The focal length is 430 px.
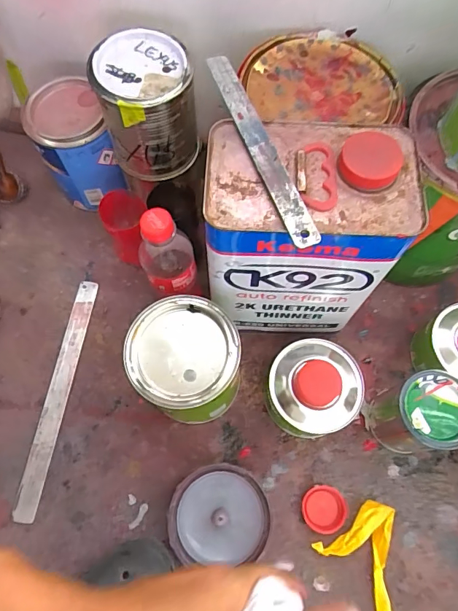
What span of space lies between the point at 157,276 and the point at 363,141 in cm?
22.9

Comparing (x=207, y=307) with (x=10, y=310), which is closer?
(x=207, y=307)

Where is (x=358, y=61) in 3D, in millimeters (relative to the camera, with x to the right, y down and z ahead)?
(135, -254, 446)

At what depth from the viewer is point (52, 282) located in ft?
1.89

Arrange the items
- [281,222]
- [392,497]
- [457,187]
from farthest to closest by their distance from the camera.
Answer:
[392,497]
[457,187]
[281,222]

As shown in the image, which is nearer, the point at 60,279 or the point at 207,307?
the point at 207,307

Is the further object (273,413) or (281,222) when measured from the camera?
(273,413)

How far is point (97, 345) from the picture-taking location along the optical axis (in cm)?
54.2

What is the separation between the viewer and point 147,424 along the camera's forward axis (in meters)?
0.50

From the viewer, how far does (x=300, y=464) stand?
491mm

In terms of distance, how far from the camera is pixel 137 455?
19.47 inches

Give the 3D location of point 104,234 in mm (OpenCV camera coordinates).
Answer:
(-171, -98, 588)

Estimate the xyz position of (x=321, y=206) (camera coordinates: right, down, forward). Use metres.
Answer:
(0.070, -0.075, 0.326)

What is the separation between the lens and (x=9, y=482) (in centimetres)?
48.2

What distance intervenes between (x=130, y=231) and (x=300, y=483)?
34.7cm

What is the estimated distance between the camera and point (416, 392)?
0.43 meters

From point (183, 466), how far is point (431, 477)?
0.934 ft

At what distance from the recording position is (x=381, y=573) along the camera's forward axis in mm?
442

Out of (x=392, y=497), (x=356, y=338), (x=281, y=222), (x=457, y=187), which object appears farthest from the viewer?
(x=356, y=338)

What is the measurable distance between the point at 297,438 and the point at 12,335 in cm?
38.2

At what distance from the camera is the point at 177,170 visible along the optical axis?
0.50 meters

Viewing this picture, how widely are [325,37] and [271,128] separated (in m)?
0.18

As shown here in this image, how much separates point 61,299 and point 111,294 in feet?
0.21
